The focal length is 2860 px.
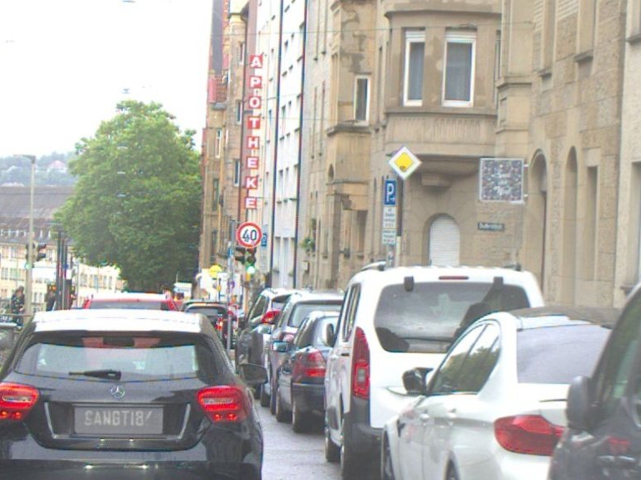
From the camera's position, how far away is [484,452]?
1406 cm

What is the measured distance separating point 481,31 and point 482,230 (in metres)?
4.54

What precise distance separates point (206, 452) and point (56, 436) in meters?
0.87

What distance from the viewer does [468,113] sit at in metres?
63.4

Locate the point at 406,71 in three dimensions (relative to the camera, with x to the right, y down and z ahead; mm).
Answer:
(2213, -4353, 74753)

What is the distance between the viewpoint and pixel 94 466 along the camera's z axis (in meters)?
16.4

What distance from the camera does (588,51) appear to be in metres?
43.6

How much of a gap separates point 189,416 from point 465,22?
47.6 m

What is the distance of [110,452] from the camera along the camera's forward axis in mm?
16459

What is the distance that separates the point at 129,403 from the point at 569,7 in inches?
1181

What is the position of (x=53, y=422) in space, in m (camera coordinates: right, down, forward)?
(-1.54, 1.05, 16.48)

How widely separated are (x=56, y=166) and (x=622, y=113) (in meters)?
38.0

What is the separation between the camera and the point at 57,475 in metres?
16.3

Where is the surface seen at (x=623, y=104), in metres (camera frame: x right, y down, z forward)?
(4.19, -1.86, 40.20)

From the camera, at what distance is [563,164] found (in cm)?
4655

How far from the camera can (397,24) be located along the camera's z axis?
7623 centimetres

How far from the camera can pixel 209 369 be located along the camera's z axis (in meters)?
16.5

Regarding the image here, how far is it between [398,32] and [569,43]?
3054 cm
